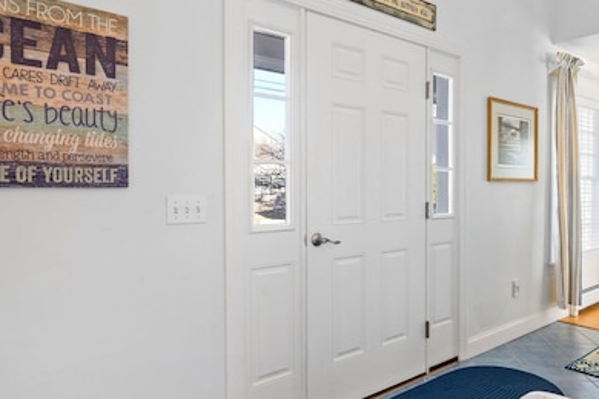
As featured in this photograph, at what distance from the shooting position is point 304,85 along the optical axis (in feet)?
7.98

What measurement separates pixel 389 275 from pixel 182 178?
1.40m

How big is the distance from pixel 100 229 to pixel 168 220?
253 millimetres

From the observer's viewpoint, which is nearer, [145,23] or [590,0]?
[145,23]

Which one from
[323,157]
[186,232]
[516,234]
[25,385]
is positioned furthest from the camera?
[516,234]

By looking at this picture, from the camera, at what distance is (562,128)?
393 centimetres

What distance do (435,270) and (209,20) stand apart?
2.03 metres

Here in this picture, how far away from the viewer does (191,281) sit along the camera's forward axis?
2053 mm

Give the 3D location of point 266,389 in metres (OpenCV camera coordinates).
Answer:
(-0.15, 0.90, 2.33)

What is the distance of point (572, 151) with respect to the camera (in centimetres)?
402

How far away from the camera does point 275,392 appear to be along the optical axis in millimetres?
2360

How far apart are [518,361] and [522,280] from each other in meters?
0.79

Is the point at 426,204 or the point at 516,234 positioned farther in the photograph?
the point at 516,234

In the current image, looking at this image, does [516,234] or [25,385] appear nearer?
[25,385]

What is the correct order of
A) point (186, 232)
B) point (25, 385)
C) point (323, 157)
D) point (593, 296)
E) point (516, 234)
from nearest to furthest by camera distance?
point (25, 385)
point (186, 232)
point (323, 157)
point (516, 234)
point (593, 296)

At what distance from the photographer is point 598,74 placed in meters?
4.79

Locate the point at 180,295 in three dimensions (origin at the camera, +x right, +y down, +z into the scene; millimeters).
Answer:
(-478, 392, 2029)

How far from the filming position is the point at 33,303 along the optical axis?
1719 mm

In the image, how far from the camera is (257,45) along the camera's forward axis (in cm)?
230

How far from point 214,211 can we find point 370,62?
1.27 metres

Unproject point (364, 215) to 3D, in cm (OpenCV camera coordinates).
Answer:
(38, 9, 270)

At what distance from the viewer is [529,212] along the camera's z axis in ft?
12.5

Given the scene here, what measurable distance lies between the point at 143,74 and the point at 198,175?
0.45 m
